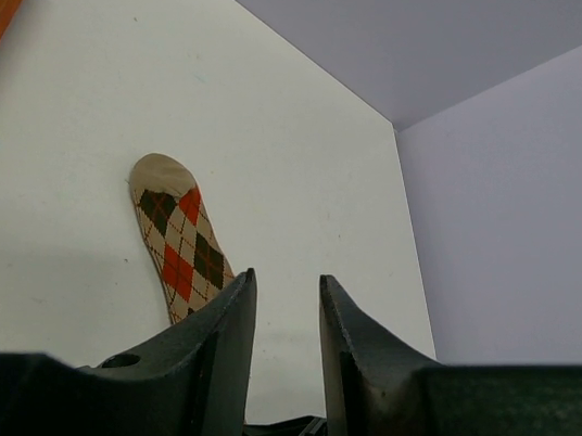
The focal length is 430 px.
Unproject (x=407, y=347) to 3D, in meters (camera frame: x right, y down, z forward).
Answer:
(0.023, 0.026, 0.083)

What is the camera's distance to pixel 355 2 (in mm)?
644

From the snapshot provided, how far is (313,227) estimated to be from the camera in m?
0.596

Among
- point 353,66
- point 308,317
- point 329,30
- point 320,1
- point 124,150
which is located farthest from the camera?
point 353,66

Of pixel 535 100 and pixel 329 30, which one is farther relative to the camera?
pixel 535 100

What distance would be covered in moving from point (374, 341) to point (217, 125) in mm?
461

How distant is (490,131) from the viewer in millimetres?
832

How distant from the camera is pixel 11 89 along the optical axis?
0.346m

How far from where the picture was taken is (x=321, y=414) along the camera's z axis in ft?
1.616

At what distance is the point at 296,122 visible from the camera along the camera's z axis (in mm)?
650

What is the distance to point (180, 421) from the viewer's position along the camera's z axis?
60mm

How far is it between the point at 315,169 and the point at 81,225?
1.216 feet

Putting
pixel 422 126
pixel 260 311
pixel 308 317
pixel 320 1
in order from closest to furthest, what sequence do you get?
pixel 260 311 → pixel 308 317 → pixel 320 1 → pixel 422 126

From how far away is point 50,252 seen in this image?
32.7 centimetres

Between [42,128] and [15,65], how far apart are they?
5.5 cm

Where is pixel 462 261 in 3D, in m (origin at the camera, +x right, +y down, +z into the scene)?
(0.330, 0.085, 0.806)

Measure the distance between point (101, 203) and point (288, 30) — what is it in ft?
1.499

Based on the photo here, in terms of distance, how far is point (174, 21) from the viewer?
0.515 meters

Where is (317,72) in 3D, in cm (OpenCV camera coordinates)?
(4.7, -25.7, 75.5)

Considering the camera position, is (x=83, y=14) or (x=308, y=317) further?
(x=308, y=317)

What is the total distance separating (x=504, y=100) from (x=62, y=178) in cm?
79.9

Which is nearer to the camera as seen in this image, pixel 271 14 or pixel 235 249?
pixel 235 249

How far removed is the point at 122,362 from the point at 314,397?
0.462 m
